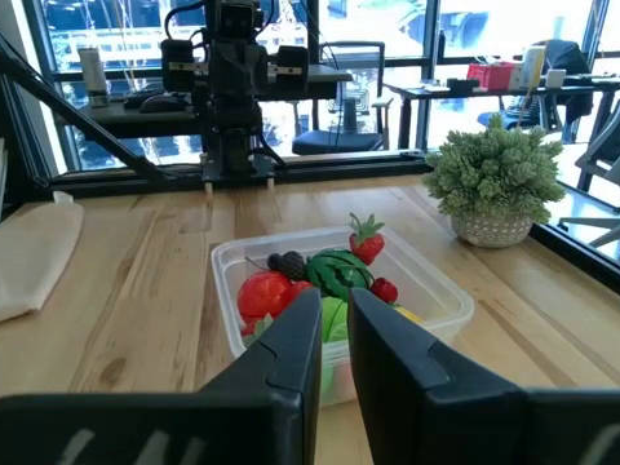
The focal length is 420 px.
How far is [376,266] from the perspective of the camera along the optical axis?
1.404 feet

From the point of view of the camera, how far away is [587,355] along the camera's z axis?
36.1 cm

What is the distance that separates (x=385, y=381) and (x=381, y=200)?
2.188 ft

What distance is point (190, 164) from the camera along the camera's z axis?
0.84 metres

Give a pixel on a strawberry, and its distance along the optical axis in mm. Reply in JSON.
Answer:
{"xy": [368, 242], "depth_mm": 405}

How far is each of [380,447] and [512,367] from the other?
0.32 m

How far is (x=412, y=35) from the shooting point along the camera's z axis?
3.46 m

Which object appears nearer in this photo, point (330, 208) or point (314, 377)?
point (314, 377)

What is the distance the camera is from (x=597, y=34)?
3.32 metres

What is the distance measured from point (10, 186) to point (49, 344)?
456 millimetres

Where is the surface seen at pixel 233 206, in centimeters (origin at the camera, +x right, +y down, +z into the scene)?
(-13.3, -4.5, 71.4)

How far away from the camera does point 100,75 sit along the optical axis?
1163mm

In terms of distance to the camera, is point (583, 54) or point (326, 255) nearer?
point (326, 255)

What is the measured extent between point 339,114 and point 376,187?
2.20m

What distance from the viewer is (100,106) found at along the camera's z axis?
3.795 ft

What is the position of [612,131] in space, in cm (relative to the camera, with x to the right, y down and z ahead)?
(159.3, -53.4, 224.5)

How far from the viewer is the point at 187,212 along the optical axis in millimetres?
691

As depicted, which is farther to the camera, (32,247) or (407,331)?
(32,247)
